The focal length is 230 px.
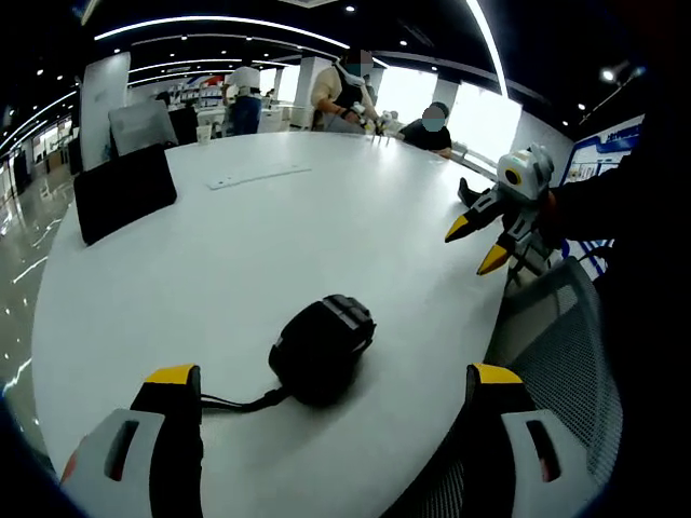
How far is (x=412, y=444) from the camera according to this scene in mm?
157

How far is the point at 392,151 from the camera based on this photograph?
1.166 m

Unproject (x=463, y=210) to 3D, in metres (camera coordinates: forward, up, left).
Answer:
(0.660, 0.170, -0.398)

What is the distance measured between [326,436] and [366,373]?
0.077 metres

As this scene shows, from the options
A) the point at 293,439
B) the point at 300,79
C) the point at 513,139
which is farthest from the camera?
the point at 300,79

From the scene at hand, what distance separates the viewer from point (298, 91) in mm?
4847

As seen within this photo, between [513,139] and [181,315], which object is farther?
[513,139]

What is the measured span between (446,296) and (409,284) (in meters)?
0.063

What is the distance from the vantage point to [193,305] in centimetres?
22.2

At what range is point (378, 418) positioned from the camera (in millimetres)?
176

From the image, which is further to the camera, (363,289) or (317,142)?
(317,142)

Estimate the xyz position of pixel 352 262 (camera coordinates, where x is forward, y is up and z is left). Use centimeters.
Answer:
(34.1, 0.0, -1.5)

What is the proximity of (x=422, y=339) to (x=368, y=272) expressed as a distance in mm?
125

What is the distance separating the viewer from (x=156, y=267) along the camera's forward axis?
0.807 ft

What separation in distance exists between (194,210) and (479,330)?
1.735ft

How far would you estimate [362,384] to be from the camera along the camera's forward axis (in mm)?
201

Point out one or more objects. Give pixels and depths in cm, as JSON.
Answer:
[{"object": "case", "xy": [321, 343], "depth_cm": 14.0}]

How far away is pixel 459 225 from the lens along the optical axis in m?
0.303
